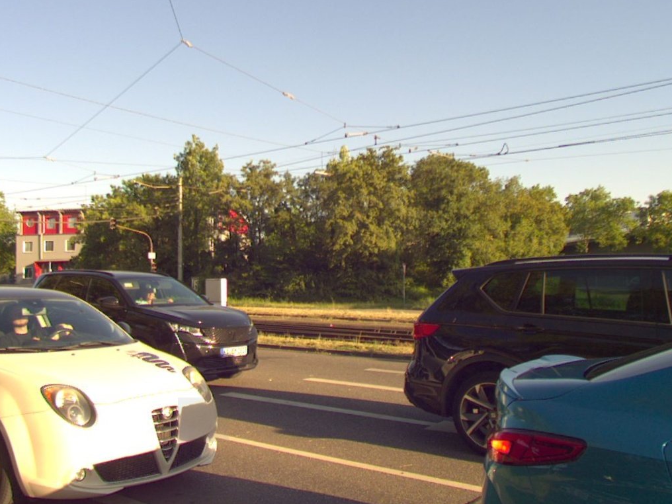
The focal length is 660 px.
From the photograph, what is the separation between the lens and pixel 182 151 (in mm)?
62487

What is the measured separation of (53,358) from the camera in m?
4.33

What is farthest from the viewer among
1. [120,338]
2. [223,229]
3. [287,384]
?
[223,229]

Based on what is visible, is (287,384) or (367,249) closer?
(287,384)

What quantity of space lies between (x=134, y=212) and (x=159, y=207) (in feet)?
8.27

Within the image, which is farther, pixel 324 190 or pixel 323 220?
pixel 324 190

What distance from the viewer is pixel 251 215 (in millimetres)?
56285

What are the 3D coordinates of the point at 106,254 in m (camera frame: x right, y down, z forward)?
(-25.56, 0.30, 71.12)

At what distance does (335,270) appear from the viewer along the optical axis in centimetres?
5230

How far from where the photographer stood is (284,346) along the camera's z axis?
14809 mm

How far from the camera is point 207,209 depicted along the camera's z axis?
6274cm

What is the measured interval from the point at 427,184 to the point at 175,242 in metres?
26.1

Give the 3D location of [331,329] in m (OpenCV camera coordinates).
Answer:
(-0.16, 2.61, 22.89)

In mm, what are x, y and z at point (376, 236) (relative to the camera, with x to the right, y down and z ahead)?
(2734, -1050, 47230)

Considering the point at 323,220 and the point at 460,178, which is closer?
the point at 460,178

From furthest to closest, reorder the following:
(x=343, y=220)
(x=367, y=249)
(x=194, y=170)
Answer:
(x=194, y=170), (x=343, y=220), (x=367, y=249)

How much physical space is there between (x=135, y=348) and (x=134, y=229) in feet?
193

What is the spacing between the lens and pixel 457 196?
52.1 m

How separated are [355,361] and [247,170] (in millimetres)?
46245

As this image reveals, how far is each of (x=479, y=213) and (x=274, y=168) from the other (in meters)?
17.7

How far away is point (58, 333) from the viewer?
5.88 meters

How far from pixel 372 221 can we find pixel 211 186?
20775mm

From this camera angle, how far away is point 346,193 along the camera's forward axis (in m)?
48.0
